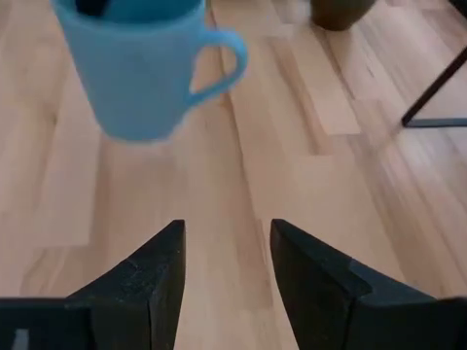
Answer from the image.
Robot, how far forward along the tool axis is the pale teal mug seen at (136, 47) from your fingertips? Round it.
About 8 cm, forward only.
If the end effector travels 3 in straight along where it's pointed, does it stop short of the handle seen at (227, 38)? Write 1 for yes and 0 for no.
1
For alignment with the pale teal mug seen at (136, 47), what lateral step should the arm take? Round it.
4 cm to the left to line up with the pale teal mug seen at (136, 47).
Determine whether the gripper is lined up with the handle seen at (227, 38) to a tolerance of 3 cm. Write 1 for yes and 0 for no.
0
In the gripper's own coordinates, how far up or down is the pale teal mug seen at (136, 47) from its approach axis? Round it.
The gripper's vertical error to the pale teal mug seen at (136, 47), expressed in its own frame, is 6 cm up.
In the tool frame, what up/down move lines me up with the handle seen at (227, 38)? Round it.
The gripper's vertical error to the handle seen at (227, 38), expressed in its own frame, is 7 cm up.
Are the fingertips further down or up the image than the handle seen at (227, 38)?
In the image, the fingertips appear further down.
